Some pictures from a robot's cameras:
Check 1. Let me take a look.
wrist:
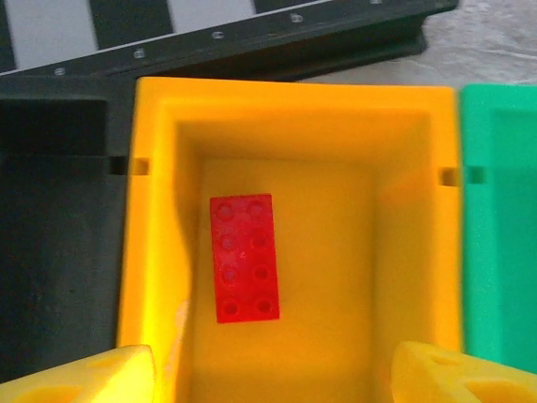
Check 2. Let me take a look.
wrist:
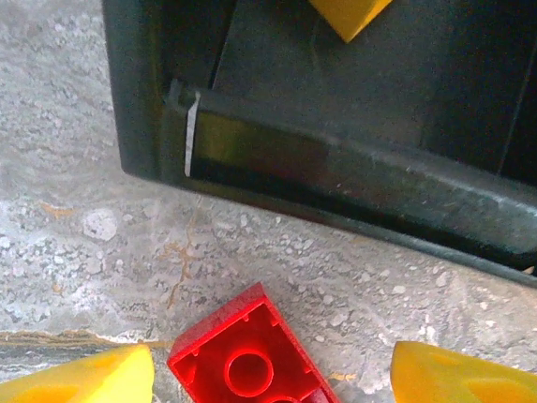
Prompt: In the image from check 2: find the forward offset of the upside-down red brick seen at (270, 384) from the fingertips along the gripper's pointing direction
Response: I'd say 5 millimetres.

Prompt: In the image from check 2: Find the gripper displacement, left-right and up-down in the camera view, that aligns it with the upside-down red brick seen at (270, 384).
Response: I'd say 0 millimetres right and 14 millimetres down.

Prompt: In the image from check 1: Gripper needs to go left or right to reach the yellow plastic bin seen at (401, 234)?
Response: Right, as far as I can tell.

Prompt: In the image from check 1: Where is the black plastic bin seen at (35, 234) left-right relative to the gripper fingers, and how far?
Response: 134 millimetres left, more or less.

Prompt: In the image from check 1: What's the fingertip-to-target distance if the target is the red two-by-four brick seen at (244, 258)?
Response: approx 88 millimetres

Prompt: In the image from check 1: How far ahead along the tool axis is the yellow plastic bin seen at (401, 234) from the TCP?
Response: The yellow plastic bin seen at (401, 234): 79 millimetres.

